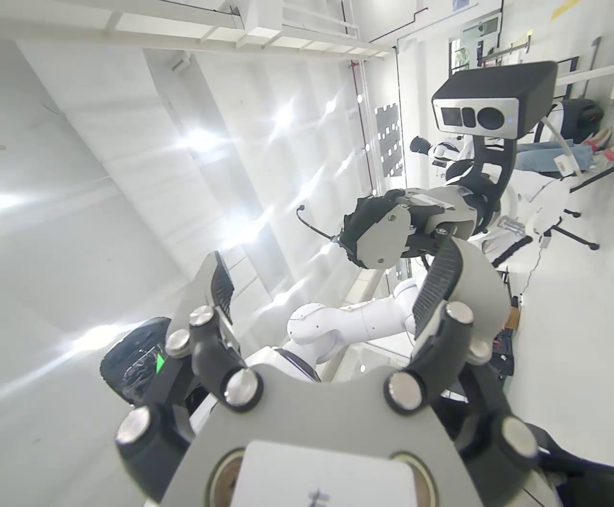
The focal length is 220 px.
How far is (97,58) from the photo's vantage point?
2.55 m

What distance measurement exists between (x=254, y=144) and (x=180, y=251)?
2.37m

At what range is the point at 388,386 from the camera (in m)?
0.06

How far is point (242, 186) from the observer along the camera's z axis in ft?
13.34

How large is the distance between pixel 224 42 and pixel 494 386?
17.560 ft

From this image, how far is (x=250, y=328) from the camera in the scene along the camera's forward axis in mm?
4387

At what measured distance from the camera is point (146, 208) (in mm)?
3049

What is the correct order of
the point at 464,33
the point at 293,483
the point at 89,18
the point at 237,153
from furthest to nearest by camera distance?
the point at 464,33, the point at 237,153, the point at 89,18, the point at 293,483

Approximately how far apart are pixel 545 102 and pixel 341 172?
19.539ft

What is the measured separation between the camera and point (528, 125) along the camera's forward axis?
0.14 metres

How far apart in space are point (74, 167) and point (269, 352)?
3703mm

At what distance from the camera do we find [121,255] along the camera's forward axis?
2.89 m

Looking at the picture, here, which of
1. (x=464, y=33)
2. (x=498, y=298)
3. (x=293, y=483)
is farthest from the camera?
(x=464, y=33)

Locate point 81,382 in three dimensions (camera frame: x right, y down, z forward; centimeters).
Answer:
(-300.7, 178.9, 261.2)

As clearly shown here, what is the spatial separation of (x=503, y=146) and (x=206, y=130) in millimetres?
4440

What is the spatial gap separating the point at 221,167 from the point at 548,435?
4493 millimetres

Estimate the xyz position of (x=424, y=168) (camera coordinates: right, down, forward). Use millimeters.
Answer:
(2772, -1918, 5946)

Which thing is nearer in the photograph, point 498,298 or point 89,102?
point 498,298

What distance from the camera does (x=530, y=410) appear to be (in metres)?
2.68

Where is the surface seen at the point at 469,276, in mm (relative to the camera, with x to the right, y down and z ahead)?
(54, 15, 79)

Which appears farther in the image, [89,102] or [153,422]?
[89,102]

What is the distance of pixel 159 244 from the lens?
3.18 m

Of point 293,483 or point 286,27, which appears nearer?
point 293,483
